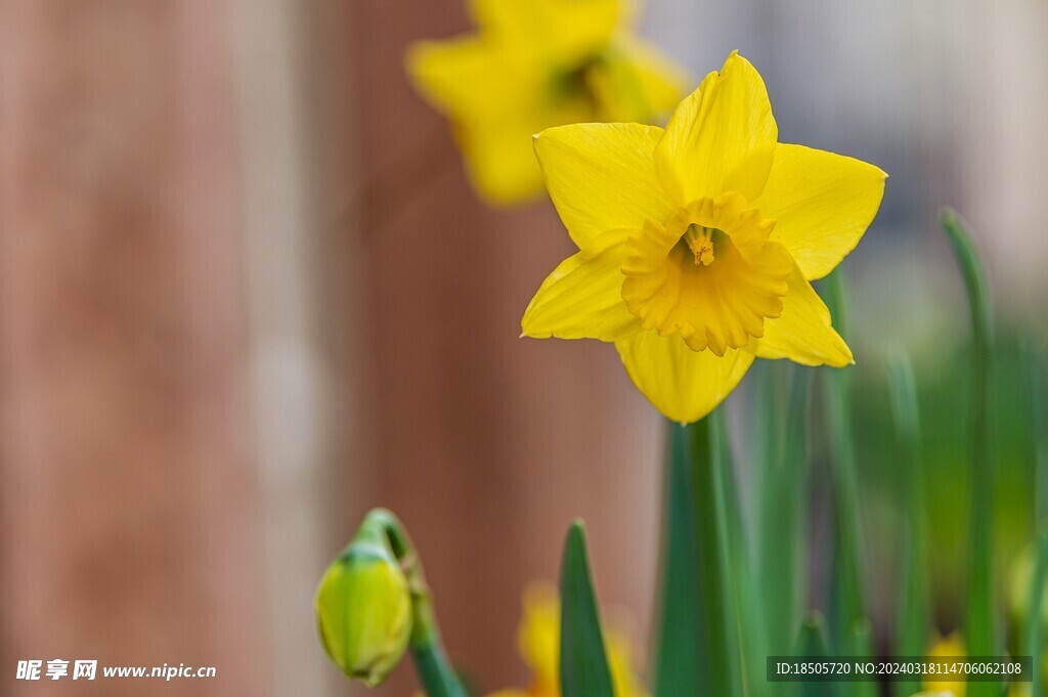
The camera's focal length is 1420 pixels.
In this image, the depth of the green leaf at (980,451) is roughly 296 millimetres.
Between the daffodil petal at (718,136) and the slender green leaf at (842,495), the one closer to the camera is the daffodil petal.
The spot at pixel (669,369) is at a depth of 277 millimetres.
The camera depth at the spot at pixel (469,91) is 417 millimetres.
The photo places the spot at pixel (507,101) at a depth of 428 millimetres.
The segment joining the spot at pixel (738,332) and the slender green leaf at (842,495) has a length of 80 millimetres.
